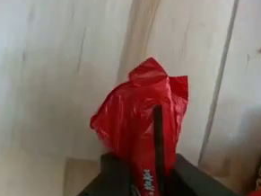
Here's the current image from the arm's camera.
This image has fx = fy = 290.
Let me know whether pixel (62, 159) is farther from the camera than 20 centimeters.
No.
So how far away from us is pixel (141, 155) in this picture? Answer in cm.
Estimated at 9.2 centimeters.
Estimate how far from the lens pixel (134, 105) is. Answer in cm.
Close to 9.4 centimeters.
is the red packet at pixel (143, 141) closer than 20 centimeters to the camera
Yes.
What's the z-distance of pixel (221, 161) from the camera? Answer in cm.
Roughly 13.1 centimeters.
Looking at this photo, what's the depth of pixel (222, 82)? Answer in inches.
Around 5.1 inches.
